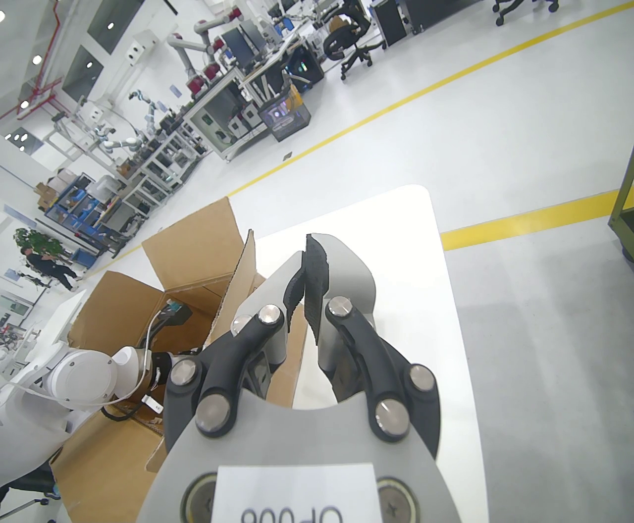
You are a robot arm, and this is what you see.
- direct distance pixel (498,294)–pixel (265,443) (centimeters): 105.3
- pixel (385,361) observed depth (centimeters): 6.9
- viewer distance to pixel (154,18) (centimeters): 396.5
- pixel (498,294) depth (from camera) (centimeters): 82.5
